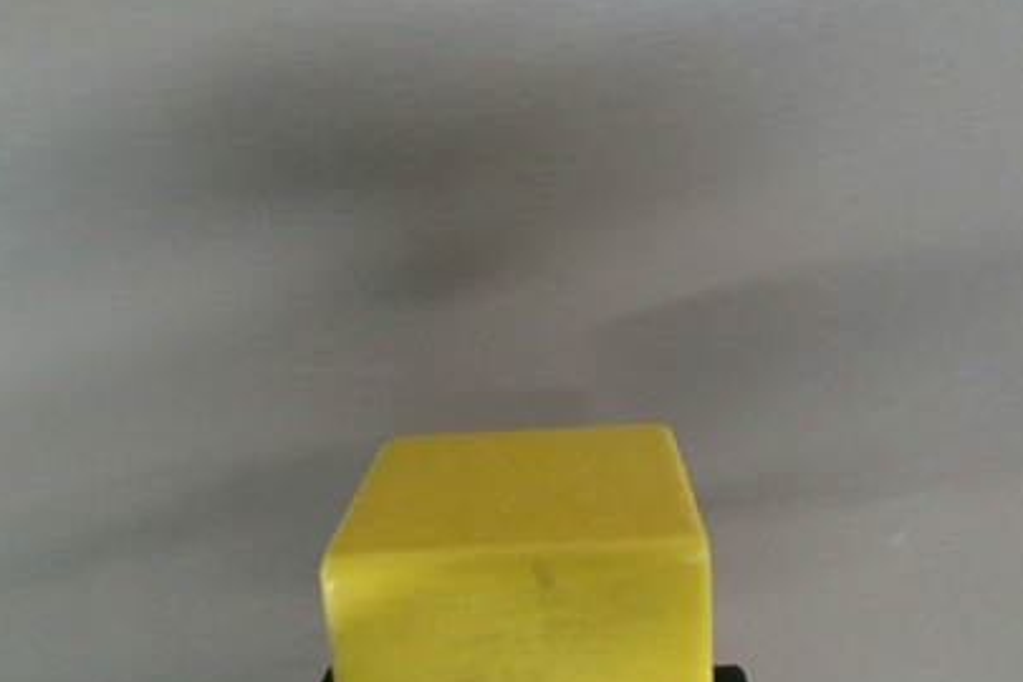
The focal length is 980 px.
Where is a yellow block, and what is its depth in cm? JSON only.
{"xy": [514, 577], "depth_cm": 12.2}
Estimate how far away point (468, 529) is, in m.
0.128
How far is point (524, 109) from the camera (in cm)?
19.6
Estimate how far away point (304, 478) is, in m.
0.221
